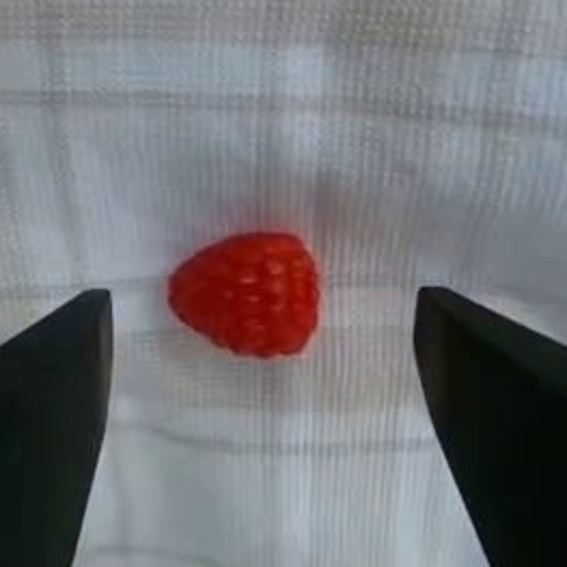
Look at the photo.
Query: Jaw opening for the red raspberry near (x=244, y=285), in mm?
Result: 28 millimetres
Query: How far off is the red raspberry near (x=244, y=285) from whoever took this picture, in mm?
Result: 125 millimetres
